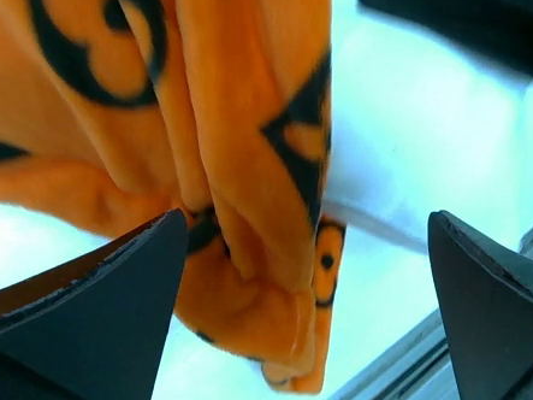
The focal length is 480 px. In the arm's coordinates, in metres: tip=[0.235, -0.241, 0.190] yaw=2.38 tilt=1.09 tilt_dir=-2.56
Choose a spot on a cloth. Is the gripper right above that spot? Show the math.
Cloth: pixel (136, 31)
Going straight down, the gripper lands at: (272, 222)
Offset right in the picture ~ -0.055 m
Offset up in the picture ~ 0.061 m
Picture right, in the arm's axes = (cos(yaw), sin(yaw)) = (cos(2.38), sin(2.38)) = (-0.724, 0.690)
Picture up, in the arm's axes = (-sin(yaw), cos(yaw)) = (-0.690, -0.724)
Move = offset right * picture right + offset up * picture up = -0.055 * (-0.724, 0.690) + 0.061 * (-0.690, -0.724) = (-0.002, -0.082) m
New position = tip + move = (0.235, -0.241) + (-0.002, -0.082) = (0.233, -0.323) m
Distance to move = sqrt((-0.002)**2 + (-0.082)**2) = 0.082 m
Lined up (within 0.02 m)? 0.082 >= 0.02, so no
